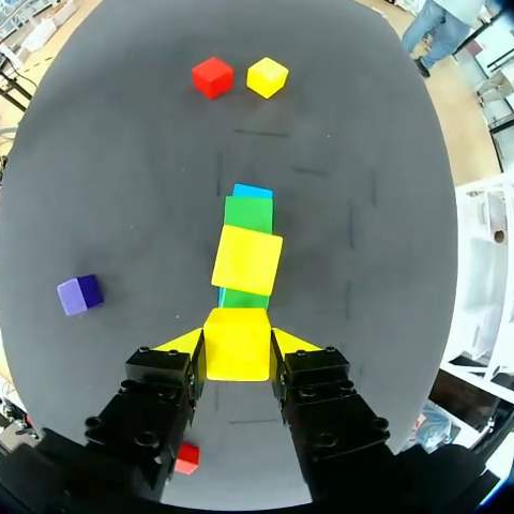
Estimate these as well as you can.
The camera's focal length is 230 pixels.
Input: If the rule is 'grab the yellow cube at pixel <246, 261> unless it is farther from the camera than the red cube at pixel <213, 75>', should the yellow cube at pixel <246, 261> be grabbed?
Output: yes
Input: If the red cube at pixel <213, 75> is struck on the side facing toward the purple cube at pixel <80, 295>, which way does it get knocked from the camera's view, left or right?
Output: right
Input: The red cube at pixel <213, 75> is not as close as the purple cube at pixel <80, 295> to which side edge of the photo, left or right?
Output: left
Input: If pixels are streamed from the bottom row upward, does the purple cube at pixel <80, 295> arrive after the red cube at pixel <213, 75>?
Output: no
